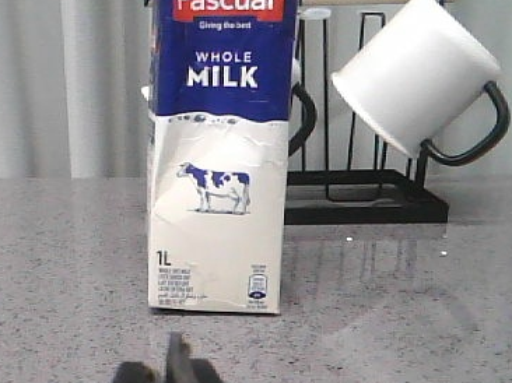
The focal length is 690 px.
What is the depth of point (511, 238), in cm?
52.1
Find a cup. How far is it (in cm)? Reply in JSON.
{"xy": [421, 70], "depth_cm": 49.2}
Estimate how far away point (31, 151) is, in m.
0.731
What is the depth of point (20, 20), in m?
0.682
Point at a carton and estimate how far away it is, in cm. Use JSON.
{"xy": [225, 0], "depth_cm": 33.7}
